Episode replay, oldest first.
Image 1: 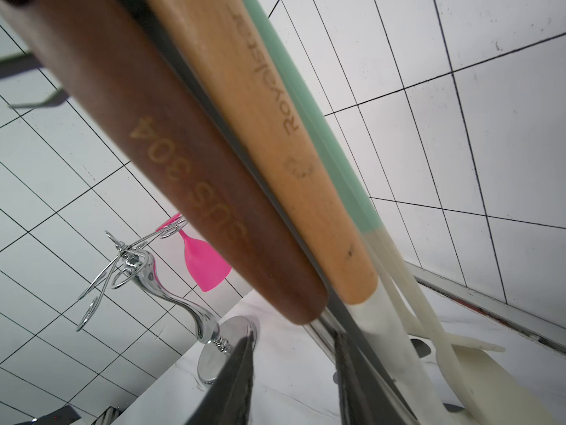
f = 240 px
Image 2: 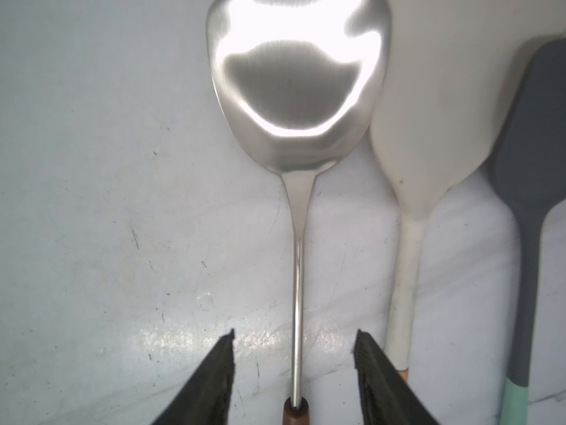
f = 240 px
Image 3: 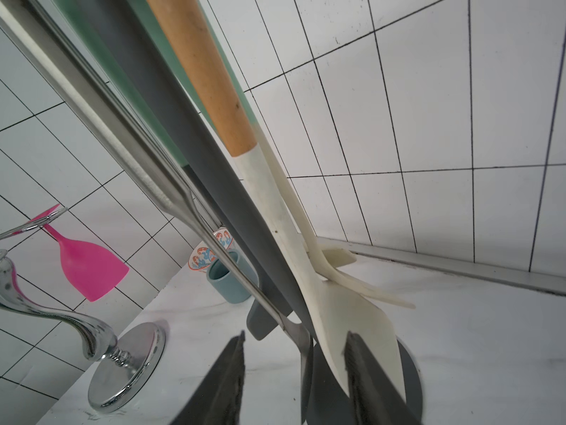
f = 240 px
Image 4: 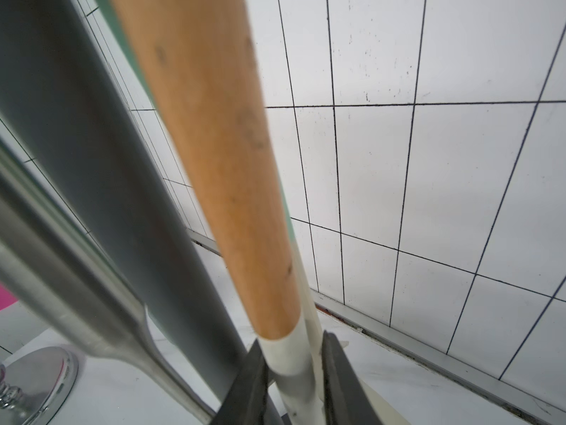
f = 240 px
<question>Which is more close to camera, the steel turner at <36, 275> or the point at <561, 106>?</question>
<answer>The steel turner at <36, 275>.</answer>
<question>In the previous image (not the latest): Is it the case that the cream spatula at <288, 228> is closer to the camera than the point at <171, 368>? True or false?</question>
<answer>True.</answer>
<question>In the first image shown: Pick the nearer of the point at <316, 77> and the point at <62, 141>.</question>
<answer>The point at <316, 77>.</answer>
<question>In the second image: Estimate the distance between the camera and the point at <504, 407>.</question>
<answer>16.7 centimeters.</answer>
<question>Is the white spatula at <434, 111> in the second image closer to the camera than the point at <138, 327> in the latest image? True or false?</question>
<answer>False.</answer>
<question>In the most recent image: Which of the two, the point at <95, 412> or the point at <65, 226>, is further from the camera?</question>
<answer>The point at <95, 412>.</answer>
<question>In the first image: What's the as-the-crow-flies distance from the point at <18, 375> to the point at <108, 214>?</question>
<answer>38.6 centimeters.</answer>
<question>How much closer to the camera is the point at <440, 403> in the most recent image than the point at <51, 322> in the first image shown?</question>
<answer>29.7 centimeters.</answer>
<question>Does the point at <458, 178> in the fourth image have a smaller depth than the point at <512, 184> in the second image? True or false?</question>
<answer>False.</answer>
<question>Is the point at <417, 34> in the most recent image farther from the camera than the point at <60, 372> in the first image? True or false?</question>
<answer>False.</answer>
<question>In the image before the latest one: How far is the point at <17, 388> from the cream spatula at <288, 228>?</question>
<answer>74.4 centimeters.</answer>
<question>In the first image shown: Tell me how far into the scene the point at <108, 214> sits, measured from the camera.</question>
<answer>57.7 centimeters.</answer>
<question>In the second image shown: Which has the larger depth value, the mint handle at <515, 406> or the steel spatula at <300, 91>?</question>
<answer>The mint handle.</answer>
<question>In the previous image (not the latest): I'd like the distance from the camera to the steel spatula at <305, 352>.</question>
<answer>23.5 centimeters.</answer>
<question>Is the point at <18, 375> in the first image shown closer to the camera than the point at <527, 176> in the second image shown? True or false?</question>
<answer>False.</answer>
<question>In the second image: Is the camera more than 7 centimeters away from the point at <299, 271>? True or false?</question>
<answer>True.</answer>
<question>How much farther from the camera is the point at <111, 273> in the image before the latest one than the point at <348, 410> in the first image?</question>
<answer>41.3 centimeters.</answer>
